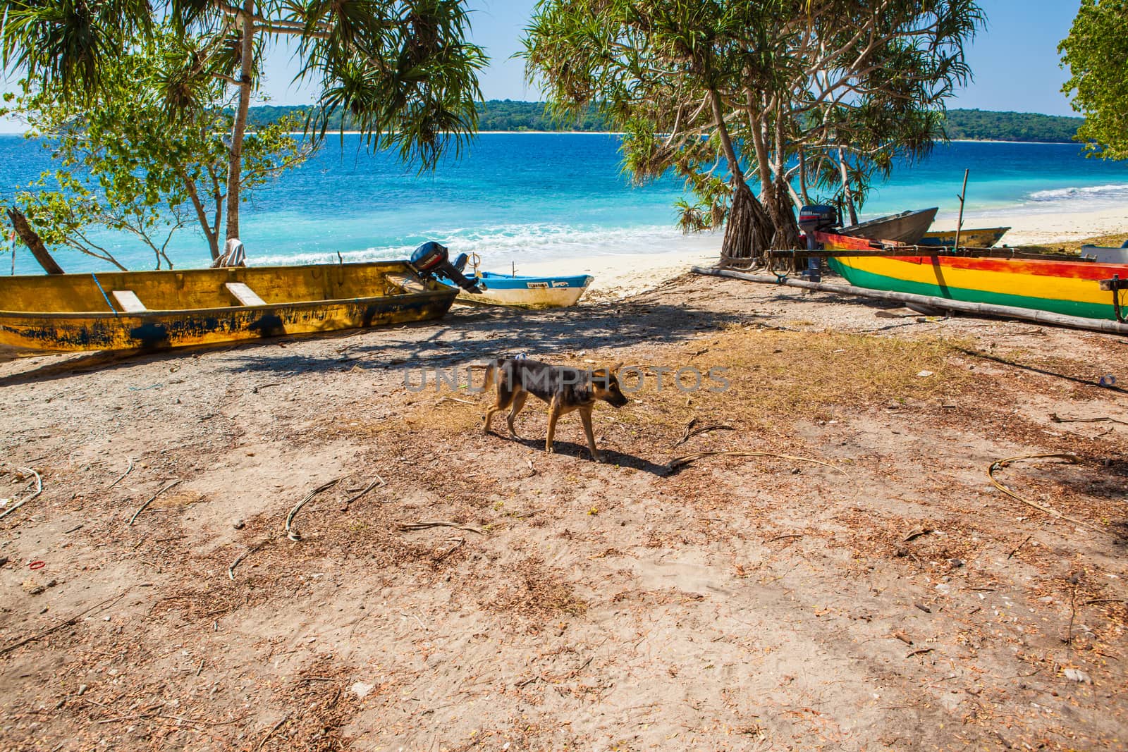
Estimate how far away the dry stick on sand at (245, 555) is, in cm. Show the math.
Opposite edges: (270, 538), (229, 580)
Real span ≈ 35.5 cm
Span in pixels = √((270 - 229)² + (580 - 538)²) = 59 px
Focal length ≈ 680 px
Depth = focal length · real span / span in pixels = 680 · 35.5 / 59 = 409.2 cm
